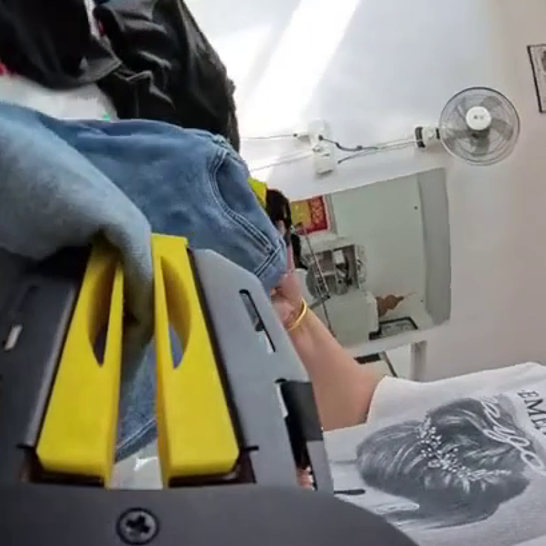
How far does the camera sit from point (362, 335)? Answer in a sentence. The estimated depth of point (362, 335) from the camera is 3.036 metres.
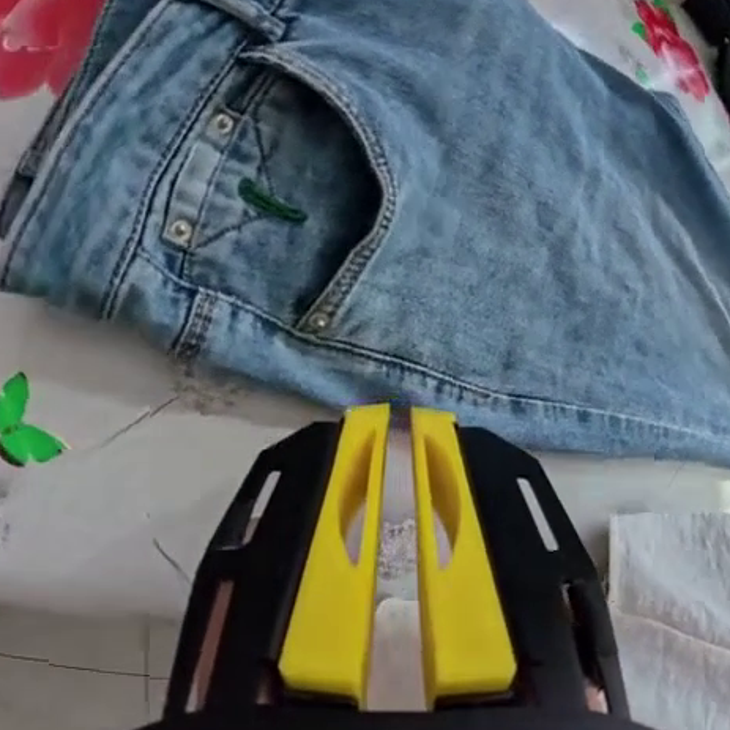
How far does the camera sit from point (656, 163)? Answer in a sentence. The estimated depth of point (656, 163) from the camera is 0.324 metres.
